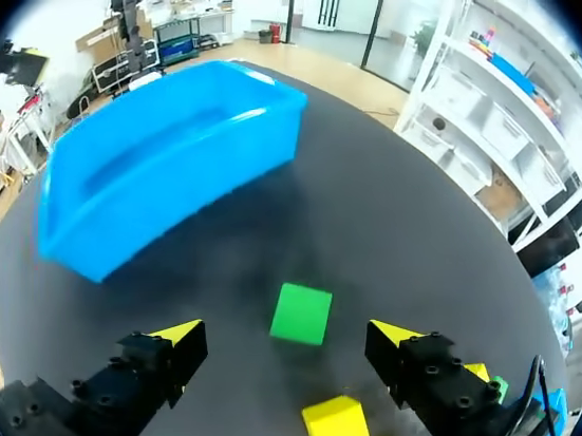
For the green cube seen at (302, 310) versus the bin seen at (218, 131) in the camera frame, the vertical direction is down.
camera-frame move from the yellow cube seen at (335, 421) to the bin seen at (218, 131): 6.9 centimetres left, 16.2 centimetres up and 3.3 centimetres forward
